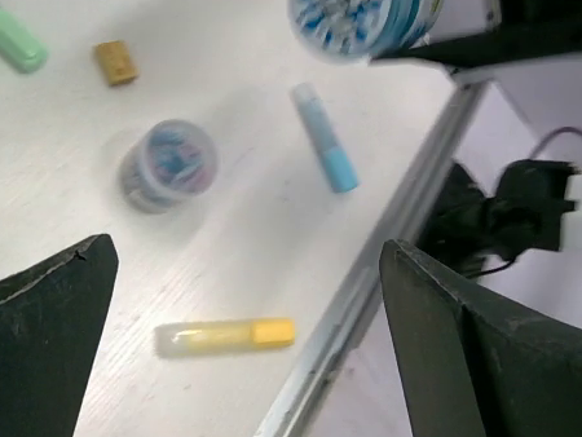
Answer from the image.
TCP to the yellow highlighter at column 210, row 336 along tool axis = 3.1 inches
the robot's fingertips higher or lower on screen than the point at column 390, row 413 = Higher
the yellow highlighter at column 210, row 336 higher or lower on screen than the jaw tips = Lower
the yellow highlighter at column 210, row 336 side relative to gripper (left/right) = Left
